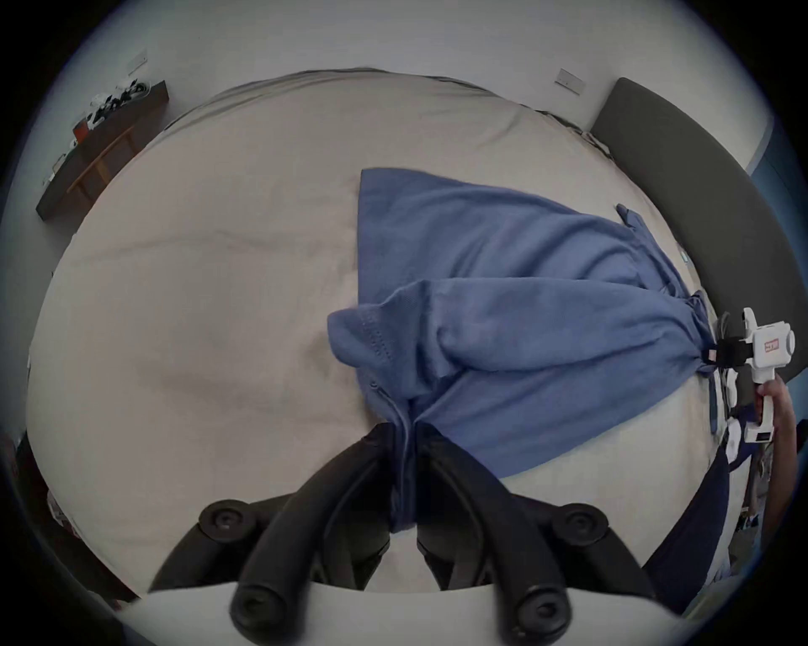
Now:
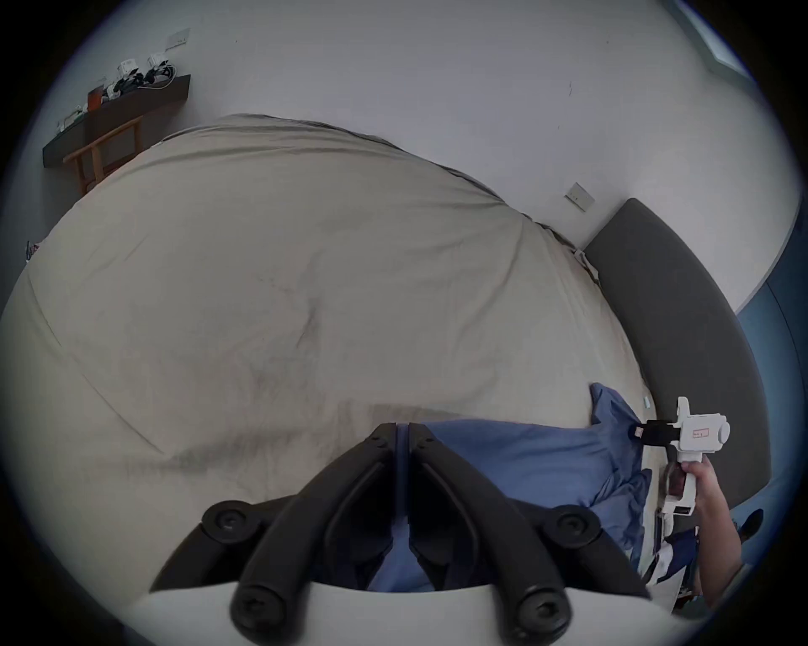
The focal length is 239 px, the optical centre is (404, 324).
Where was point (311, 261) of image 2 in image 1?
[339, 123]
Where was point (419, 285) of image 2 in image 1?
[432, 126]
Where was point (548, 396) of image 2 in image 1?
[575, 198]
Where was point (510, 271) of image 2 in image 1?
[512, 127]
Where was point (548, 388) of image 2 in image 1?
[573, 193]
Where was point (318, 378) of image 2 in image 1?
[365, 163]
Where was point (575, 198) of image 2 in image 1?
[566, 83]
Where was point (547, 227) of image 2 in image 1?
[547, 113]
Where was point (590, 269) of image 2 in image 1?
[600, 146]
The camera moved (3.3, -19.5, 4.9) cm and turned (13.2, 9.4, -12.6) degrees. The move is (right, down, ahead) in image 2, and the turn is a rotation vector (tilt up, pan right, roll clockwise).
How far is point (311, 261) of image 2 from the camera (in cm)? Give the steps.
Match in image 1: (339, 123)
Lens distortion: too large to triangulate
Depth by eye ≈ 30.1 cm
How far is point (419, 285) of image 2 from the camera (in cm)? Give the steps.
Match in image 1: (432, 126)
Lens distortion: too large to triangulate
Depth by eye ≈ 35.8 cm
